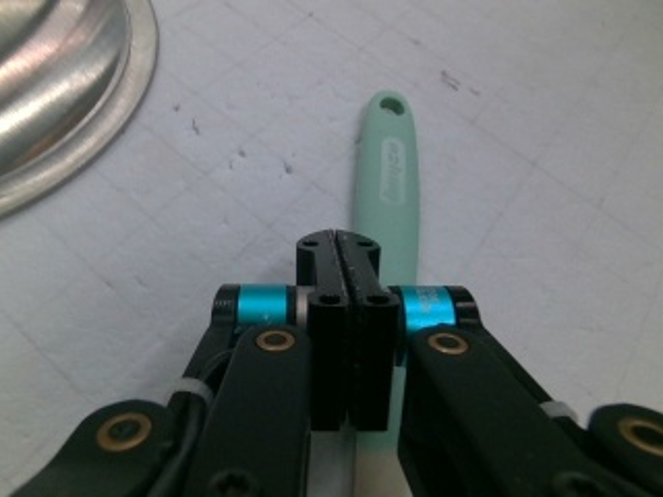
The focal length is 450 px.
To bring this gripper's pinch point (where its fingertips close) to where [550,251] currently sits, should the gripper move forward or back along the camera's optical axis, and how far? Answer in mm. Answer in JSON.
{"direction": "forward", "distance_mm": 25}

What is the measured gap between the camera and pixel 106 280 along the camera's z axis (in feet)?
0.340

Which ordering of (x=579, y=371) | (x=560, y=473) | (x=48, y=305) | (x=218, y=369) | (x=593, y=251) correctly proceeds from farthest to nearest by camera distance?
(x=593, y=251) > (x=579, y=371) > (x=48, y=305) > (x=218, y=369) > (x=560, y=473)

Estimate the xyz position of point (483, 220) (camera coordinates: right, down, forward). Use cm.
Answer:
(4.5, -0.8, 13.8)

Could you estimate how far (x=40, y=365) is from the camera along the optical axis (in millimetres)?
92

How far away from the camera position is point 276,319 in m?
0.076

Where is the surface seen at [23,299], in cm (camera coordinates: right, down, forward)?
(-7.1, 1.2, 9.7)

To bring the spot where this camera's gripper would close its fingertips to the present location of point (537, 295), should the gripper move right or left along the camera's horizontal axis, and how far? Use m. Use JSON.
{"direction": "right", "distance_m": 0.058}

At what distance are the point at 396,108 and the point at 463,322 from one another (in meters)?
0.091

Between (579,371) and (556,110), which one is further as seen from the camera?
(556,110)

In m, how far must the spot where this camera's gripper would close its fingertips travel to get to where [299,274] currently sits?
0.022

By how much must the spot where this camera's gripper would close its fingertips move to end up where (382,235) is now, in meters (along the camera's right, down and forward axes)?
(0.014, -0.011, 0.009)

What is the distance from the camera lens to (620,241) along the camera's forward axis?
147 millimetres

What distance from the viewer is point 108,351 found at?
3.80 inches

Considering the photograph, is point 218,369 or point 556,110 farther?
point 556,110

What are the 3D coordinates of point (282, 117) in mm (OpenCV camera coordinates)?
(-16, -41, 140)

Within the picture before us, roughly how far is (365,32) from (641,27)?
0.131 metres

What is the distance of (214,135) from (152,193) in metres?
0.027

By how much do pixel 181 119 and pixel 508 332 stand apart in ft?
0.361

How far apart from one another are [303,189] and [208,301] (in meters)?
0.043

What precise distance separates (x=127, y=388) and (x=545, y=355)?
0.341 feet

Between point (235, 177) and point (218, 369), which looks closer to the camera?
point (218, 369)

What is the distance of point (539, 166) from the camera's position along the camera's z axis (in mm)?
155

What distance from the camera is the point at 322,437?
0.308 ft

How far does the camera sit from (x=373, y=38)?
168 millimetres

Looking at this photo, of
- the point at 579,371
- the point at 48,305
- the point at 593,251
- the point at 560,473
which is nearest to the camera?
the point at 560,473

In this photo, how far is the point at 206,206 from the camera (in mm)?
119
